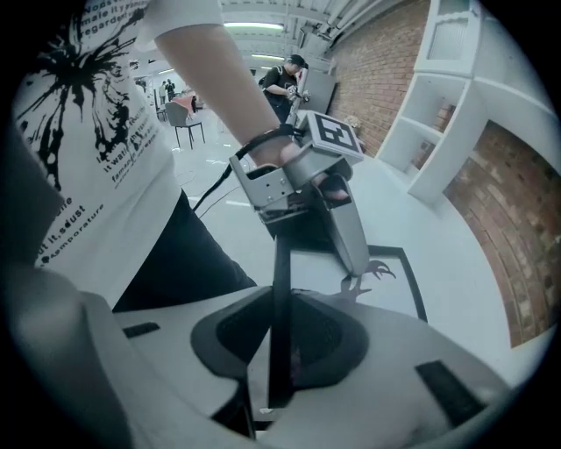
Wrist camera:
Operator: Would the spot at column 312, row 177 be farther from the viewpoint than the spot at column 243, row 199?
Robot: No.
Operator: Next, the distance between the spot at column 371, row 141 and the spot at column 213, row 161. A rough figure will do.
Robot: 2.0 m.
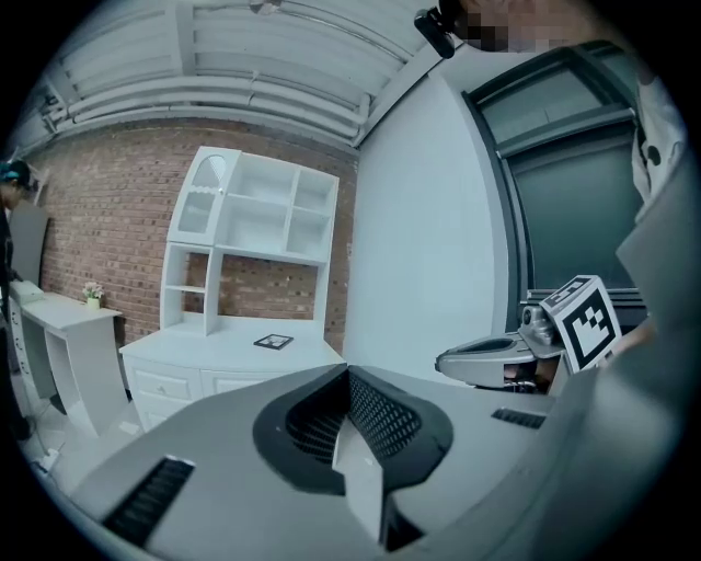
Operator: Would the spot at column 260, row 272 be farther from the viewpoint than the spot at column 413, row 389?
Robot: Yes.
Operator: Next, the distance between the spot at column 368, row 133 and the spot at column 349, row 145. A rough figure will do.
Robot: 0.3 m.
